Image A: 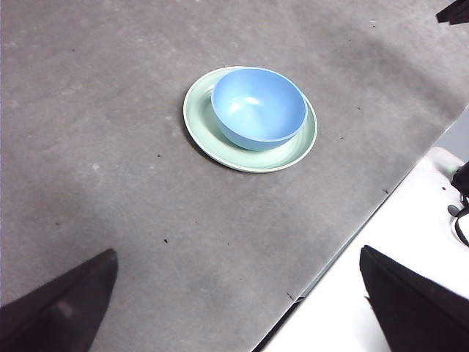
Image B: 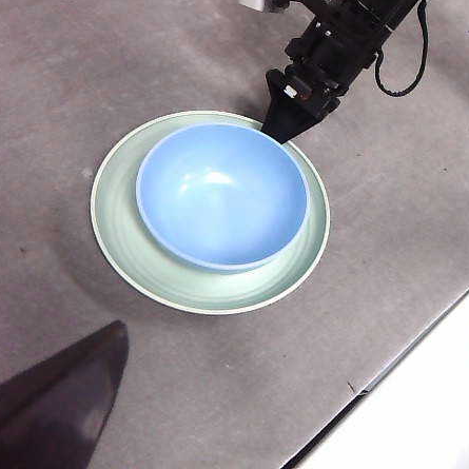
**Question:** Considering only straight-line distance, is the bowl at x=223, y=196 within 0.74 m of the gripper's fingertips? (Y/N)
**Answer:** Y.

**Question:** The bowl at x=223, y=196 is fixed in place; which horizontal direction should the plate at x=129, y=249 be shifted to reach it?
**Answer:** Right.

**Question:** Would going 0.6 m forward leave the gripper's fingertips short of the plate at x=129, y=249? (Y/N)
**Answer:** N.

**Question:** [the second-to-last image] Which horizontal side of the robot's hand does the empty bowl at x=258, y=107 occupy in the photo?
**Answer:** Right.

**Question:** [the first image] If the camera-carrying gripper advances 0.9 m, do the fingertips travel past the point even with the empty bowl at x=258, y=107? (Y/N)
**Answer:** Y.

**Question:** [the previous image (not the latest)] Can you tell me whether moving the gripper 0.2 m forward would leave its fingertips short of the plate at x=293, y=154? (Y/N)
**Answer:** Y.

